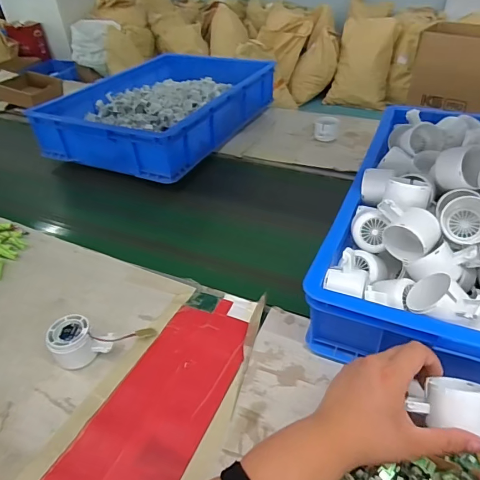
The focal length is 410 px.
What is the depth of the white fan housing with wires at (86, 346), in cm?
56.6
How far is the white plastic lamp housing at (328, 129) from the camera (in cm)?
105.1
